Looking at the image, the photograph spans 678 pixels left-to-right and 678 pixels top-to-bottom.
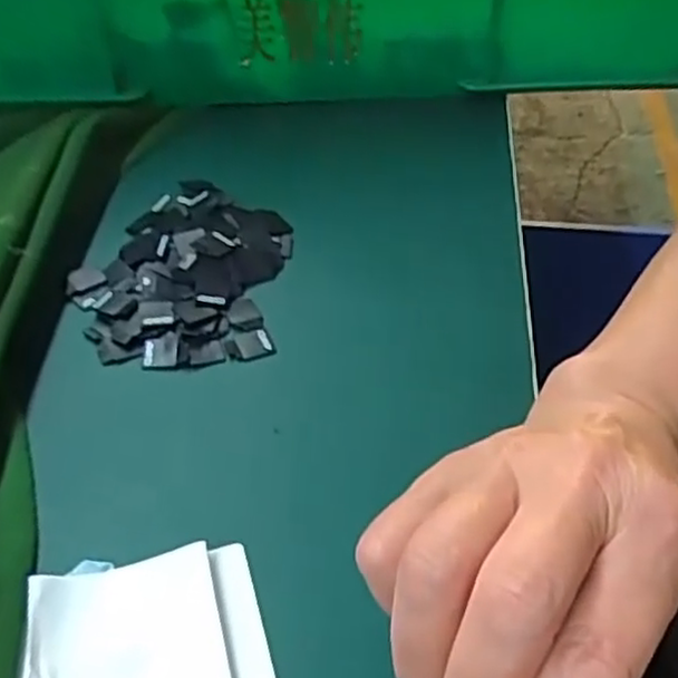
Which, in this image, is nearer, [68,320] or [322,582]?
[322,582]

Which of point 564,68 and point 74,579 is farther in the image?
point 564,68

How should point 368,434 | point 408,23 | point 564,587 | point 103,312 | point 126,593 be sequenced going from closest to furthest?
point 564,587 < point 126,593 < point 368,434 < point 103,312 < point 408,23

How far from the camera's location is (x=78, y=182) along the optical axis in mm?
382

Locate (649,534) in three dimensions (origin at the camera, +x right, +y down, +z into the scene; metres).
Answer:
(0.070, 0.044, 0.167)

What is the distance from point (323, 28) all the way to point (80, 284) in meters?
0.20

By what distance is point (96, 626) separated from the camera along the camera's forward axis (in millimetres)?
241

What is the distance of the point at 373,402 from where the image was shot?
318 millimetres

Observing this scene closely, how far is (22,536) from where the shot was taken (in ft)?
0.85

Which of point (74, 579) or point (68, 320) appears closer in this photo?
point (74, 579)

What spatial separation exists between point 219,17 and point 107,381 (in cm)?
21.5

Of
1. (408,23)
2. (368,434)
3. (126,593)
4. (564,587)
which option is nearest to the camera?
(564,587)

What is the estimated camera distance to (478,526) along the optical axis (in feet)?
0.56

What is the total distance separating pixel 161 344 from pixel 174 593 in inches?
4.37

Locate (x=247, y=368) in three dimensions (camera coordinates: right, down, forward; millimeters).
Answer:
(-35, 13, 318)

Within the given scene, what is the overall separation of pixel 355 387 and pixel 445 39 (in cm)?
22.8

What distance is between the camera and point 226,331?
1.086 ft

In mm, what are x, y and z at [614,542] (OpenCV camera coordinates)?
(63, 46, 168)

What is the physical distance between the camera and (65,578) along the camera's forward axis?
251 mm

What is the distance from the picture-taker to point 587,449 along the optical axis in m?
0.18

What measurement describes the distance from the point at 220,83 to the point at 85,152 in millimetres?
95

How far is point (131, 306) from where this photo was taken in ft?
1.10

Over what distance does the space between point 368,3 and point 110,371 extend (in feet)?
0.79
